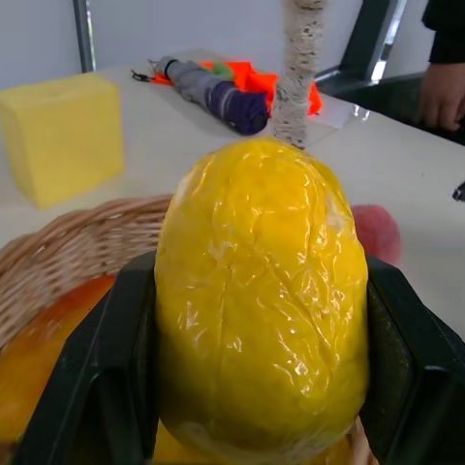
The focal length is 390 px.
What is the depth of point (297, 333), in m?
0.06
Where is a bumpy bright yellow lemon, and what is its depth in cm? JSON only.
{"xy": [263, 266], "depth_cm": 6.6}
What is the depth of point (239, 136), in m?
0.54
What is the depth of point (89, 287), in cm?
22.2
